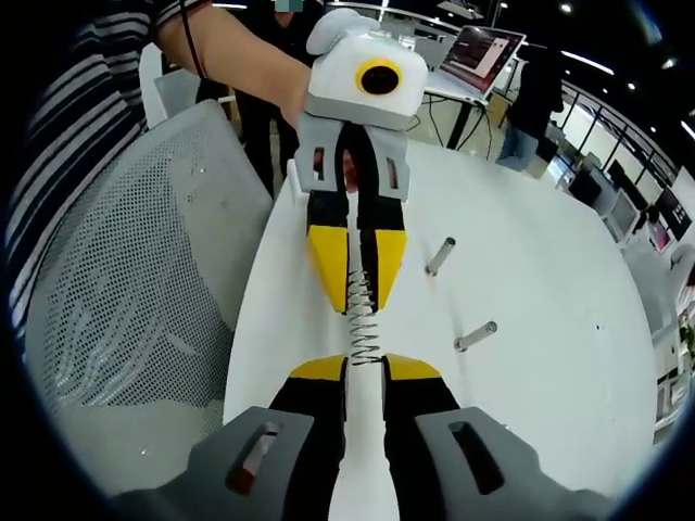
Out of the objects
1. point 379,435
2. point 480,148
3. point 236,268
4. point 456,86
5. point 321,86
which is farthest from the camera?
point 480,148

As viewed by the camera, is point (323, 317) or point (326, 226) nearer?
point (326, 226)

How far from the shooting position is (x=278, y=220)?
0.938 feet

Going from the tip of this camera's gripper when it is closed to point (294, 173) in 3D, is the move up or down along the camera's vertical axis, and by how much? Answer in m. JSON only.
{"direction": "up", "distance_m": 0.113}

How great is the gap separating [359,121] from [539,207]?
0.55 m

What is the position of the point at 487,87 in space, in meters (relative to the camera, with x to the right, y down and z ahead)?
(0.318, -0.412, 0.377)

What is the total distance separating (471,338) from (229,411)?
0.762 feet

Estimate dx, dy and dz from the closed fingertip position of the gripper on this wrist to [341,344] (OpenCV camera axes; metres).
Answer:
(-0.018, 0.020, 0.077)

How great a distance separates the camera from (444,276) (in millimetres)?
266

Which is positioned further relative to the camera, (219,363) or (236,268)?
(236,268)

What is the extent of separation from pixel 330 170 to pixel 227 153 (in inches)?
6.76

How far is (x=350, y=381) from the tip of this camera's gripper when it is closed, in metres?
0.07

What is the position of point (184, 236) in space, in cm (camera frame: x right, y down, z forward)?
(-16.2, -1.9, 17.1)

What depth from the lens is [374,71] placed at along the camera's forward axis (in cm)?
9.4

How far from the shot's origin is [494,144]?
2.95 metres

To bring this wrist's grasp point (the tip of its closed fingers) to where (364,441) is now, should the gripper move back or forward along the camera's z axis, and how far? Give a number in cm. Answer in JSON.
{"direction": "forward", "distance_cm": 2.2}

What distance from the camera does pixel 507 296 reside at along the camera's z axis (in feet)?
0.85

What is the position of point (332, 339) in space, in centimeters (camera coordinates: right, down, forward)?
(-2.2, 7.8, 20.4)

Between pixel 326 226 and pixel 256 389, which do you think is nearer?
pixel 326 226

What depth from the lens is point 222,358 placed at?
196 millimetres

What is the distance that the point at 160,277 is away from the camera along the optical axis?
144 mm

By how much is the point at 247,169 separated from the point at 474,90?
573 mm

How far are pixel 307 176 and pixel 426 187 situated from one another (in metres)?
0.30

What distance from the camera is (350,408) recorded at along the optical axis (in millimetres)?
166

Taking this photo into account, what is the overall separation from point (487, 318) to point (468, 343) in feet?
0.21

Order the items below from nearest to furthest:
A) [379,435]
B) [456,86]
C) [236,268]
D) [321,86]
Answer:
[321,86] < [379,435] < [236,268] < [456,86]

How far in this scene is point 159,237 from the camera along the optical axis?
14.5 cm
